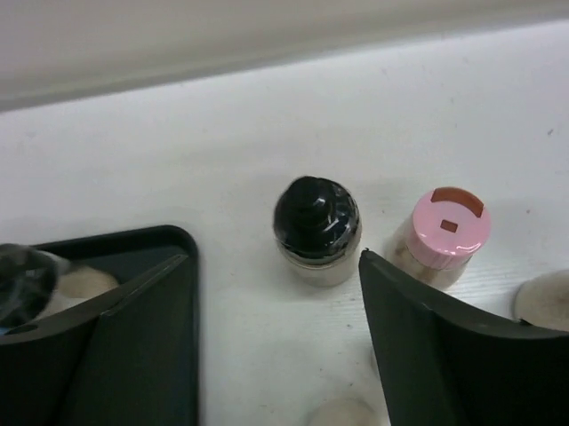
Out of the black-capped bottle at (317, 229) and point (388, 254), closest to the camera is the black-capped bottle at (317, 229).
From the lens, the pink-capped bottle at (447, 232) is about 21.4cm away.
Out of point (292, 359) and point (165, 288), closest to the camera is point (165, 288).
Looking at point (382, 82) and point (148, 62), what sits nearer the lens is point (382, 82).
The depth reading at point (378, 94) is 39.0cm.
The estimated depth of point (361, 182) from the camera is 35.4cm.
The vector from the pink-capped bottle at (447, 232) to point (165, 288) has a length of 17.0cm.
